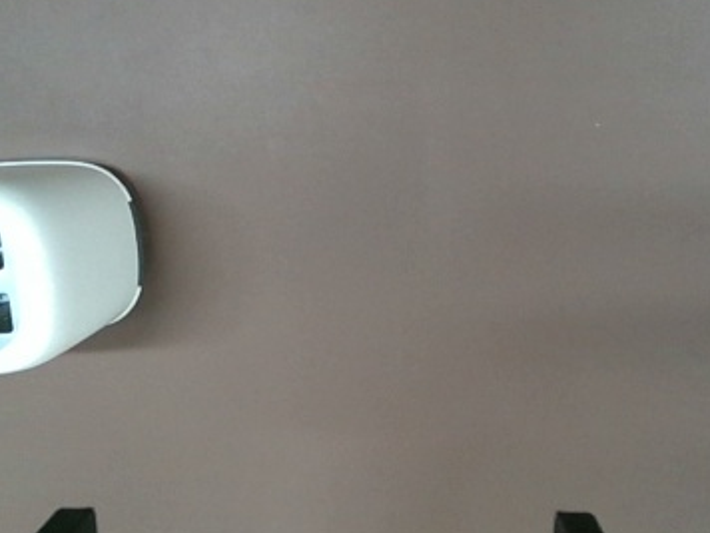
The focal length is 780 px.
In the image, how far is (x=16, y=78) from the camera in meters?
0.626

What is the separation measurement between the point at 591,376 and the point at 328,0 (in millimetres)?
368

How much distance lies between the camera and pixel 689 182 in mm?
598

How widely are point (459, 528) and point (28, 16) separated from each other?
55.3cm

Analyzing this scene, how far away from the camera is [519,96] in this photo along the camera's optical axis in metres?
0.597

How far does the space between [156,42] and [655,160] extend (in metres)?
0.402

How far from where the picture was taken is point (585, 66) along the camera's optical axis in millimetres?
588

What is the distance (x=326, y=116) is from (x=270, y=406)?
24.8cm

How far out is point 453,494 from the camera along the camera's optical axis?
2.181 feet

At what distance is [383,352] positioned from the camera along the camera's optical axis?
2.117ft

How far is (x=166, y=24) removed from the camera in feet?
1.994

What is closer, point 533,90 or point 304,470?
point 533,90

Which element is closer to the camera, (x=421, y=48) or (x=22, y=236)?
(x=22, y=236)

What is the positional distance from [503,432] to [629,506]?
12.7 cm

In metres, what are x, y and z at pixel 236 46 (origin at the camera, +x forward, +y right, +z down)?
(0.607, -0.093, -0.172)

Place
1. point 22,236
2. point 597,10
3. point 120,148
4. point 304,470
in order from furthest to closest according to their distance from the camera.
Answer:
1. point 304,470
2. point 120,148
3. point 597,10
4. point 22,236

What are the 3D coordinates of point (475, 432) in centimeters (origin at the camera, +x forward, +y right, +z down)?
(65.2, 10.2, 14.0)

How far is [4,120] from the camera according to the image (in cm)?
63.4

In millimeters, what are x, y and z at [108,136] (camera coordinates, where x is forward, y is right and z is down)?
(629, -199, -105)

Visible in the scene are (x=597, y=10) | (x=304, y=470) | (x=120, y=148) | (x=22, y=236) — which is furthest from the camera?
(x=304, y=470)

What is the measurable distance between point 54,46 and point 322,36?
0.214 metres

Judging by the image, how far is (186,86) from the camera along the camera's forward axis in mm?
616

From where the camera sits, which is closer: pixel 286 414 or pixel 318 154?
pixel 318 154
